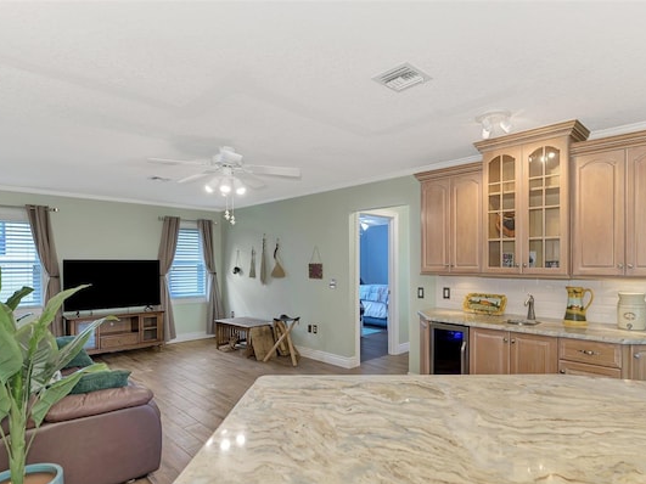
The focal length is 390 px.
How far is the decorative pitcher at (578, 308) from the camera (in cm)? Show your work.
Edges: (578, 286), (578, 325)
Physical size ≈ 32.9 cm
Size in the image = 325 - 286 = 39 px
Depth = focal length · physical size / size in the image = 390 · 32.9 / 39 = 329.0 cm
